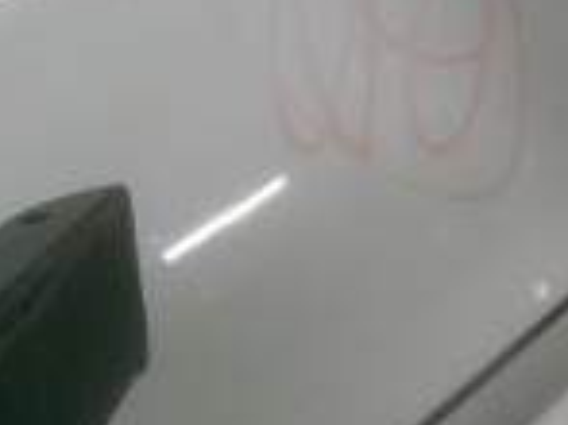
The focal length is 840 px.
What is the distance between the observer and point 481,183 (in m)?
0.190

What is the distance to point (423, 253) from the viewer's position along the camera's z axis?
18.4 centimetres

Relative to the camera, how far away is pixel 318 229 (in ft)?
0.575

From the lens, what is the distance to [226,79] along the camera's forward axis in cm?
17.1

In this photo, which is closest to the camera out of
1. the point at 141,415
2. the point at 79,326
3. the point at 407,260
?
the point at 79,326

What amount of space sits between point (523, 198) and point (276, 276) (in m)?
0.064

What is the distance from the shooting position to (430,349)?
0.182m

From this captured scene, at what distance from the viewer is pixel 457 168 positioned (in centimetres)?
18.8

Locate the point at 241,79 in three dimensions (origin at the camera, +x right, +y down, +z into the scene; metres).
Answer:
(-0.008, -0.027, 0.172)

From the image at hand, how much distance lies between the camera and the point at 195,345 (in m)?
0.165

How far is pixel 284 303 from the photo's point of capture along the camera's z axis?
0.171 meters

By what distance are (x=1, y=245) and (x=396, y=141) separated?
114 millimetres

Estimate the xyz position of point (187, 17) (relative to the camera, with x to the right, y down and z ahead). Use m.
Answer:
(-0.018, -0.039, 0.169)

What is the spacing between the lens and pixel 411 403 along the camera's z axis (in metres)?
0.180

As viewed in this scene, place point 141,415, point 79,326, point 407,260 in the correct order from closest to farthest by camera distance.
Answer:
point 79,326, point 141,415, point 407,260

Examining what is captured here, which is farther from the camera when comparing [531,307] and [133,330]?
[531,307]

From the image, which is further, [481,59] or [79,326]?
[481,59]

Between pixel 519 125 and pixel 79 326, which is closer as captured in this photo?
pixel 79 326

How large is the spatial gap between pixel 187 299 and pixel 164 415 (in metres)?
0.021

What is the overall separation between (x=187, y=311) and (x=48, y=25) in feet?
0.192

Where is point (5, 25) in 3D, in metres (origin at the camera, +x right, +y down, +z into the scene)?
(-0.049, -0.034, 0.157)

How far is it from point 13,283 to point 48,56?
93 millimetres

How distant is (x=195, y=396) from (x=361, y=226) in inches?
1.88
